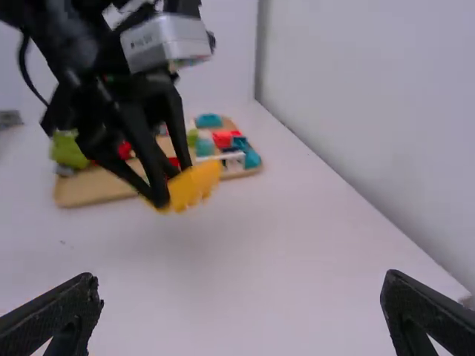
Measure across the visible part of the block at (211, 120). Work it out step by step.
Real span: about 6.1 cm
Edge pixels: (196, 120), (221, 120)
Apparent span = 221 - 196 = 25 px
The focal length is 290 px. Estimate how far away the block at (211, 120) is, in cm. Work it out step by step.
Depth = focal length * real span / apparent span = 290 * 6.1 / 25 = 70.8 cm
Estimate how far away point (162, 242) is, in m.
0.416
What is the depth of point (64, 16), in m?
0.209
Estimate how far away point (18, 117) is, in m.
0.708
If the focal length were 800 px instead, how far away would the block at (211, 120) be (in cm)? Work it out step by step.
Depth = focal length * real span / apparent span = 800 * 6.1 / 25 = 195.2 cm
